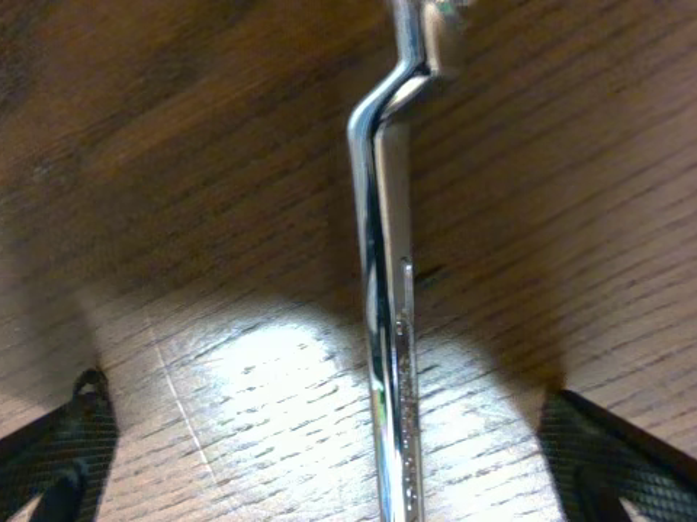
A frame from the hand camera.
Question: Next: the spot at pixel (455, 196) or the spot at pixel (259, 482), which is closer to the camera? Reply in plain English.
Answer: The spot at pixel (455, 196) is nearer the lens.

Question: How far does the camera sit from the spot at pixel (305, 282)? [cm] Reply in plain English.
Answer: Roughly 8.4 cm from the viewpoint.

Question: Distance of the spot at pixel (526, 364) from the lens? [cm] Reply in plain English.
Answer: Depth: 9.2 cm.

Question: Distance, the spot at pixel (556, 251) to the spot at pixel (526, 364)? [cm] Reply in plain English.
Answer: It comes to 2.3 cm.

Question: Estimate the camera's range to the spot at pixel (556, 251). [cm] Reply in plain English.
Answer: 8.4 cm from the camera.

